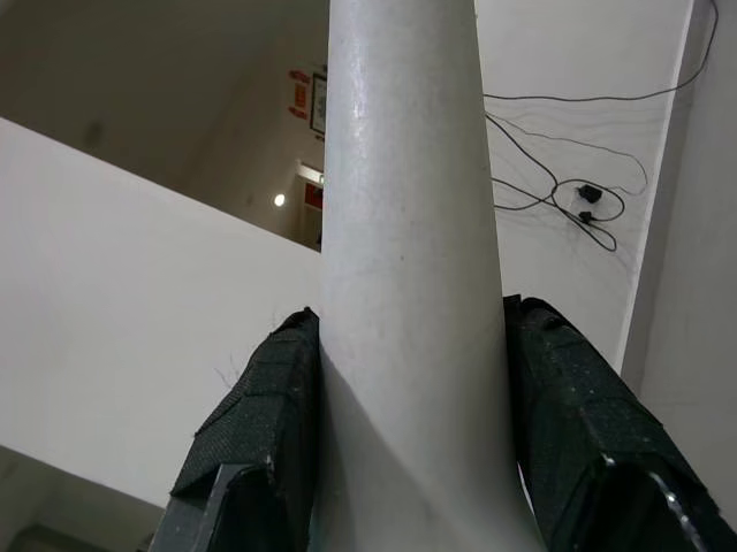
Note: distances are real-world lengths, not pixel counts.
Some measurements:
The distance of the spot at (268, 416) from the spot at (395, 343) is about 2.4 cm.
The distance from the camera to the spot at (387, 238) is 8.1 cm.
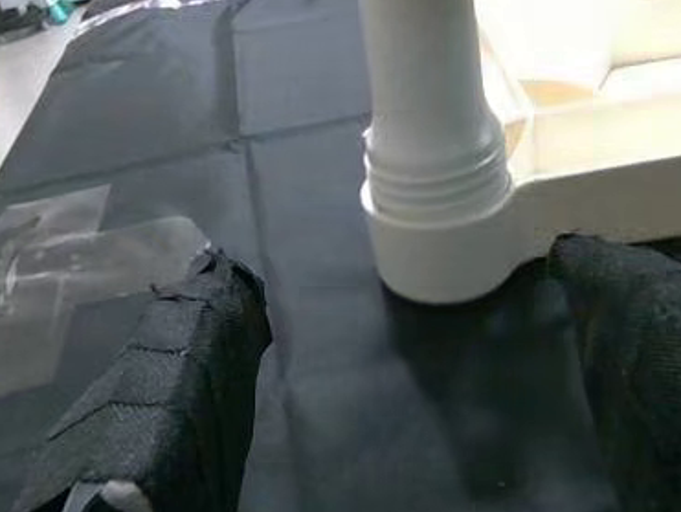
The distance of the spot at (243, 76) from the spot at (461, 127) is about 29.9 cm.
The distance from the camera to the spot at (665, 389) is 7.2 cm.
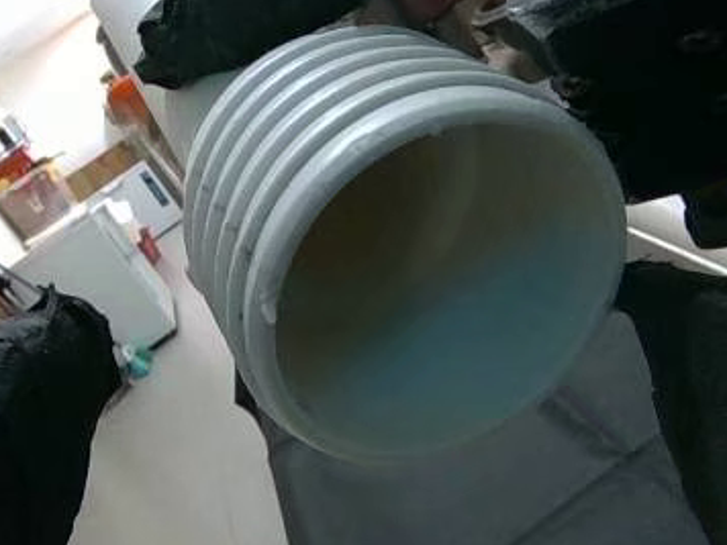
The distance of the spot at (438, 60) from the spot at (209, 152) is about 3.3 cm.
The distance from the camera to the spot at (386, 345) is 12.0 cm.
